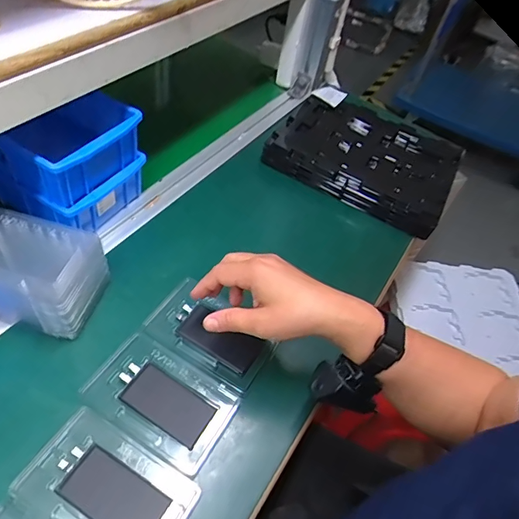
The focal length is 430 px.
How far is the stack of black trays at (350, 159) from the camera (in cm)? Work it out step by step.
Opposite edges: (280, 122), (446, 202)
Physical size ≈ 30.6 cm
Size in the image = √((446 − 280)² + (202 − 122)²) = 184 px
Depth = focal length × physical size / size in the image = 430 × 30.6 / 184 = 71.5 cm
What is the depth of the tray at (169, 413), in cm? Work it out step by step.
Opposite edges: (107, 361), (218, 439)
Physical size ≈ 13.1 cm
Size in the image = √((218 − 107)² + (439 − 361)²) = 136 px
Depth = focal length × physical size / size in the image = 430 × 13.1 / 136 = 41.4 cm
